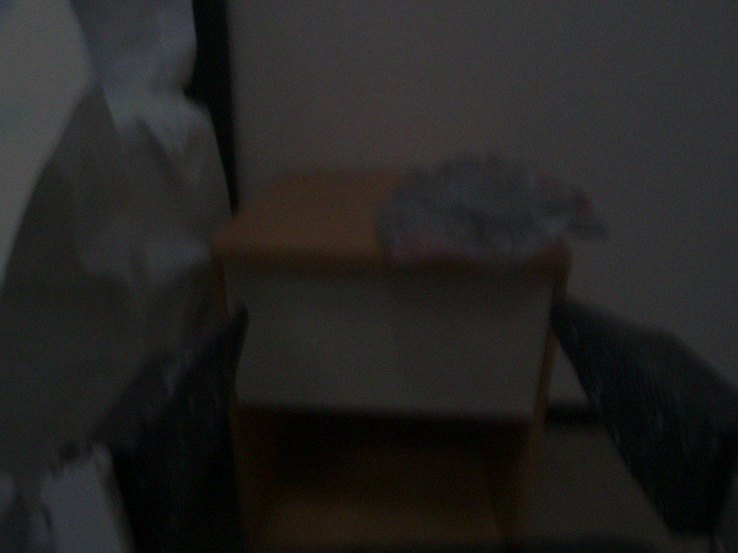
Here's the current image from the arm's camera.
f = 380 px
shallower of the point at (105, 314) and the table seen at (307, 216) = point at (105, 314)
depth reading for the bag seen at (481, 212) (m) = 0.392
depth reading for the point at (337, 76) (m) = 0.668
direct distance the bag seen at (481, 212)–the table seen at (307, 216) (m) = 0.226
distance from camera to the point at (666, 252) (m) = 0.741
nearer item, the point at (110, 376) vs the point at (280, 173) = point at (110, 376)
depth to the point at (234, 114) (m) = 0.696
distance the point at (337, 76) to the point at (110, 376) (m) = 0.529
